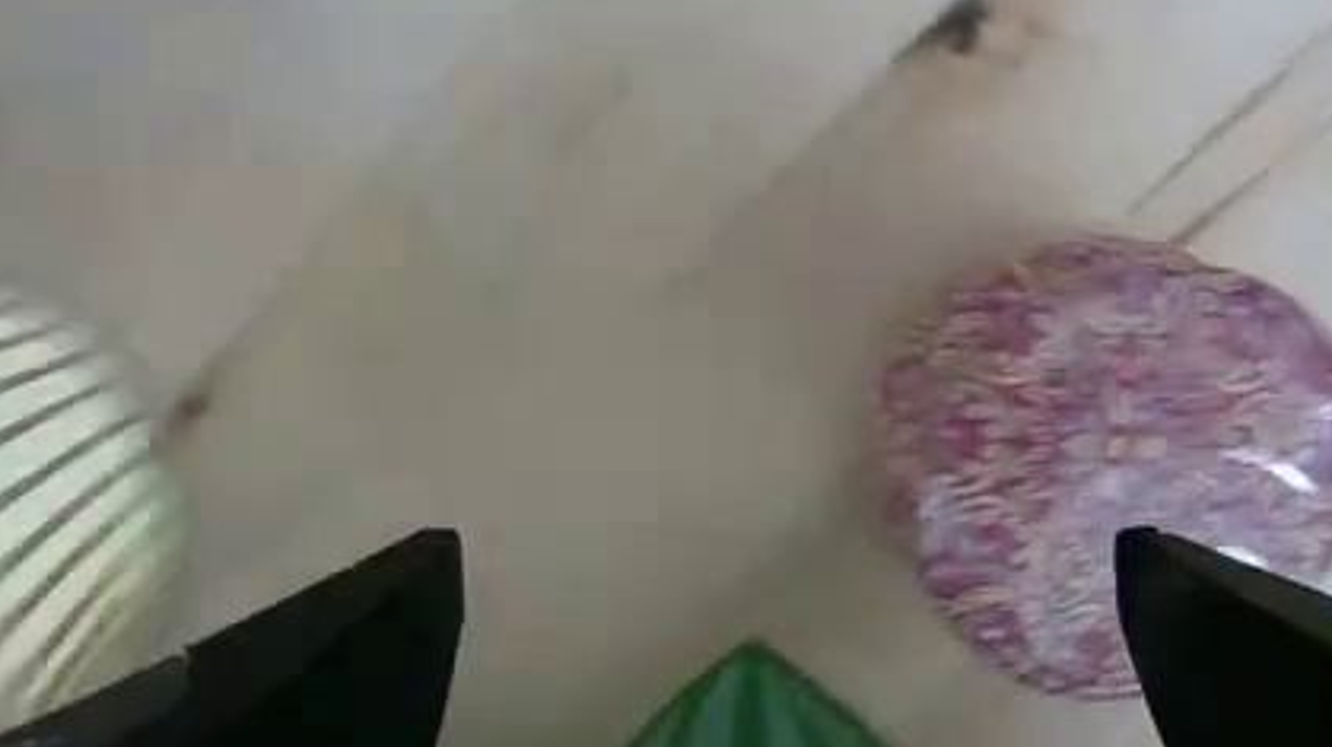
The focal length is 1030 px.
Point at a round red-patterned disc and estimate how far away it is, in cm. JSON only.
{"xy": [1120, 392], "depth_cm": 17.1}
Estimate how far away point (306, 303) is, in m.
0.154
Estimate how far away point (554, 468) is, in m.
0.165
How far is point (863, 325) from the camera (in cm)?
16.3
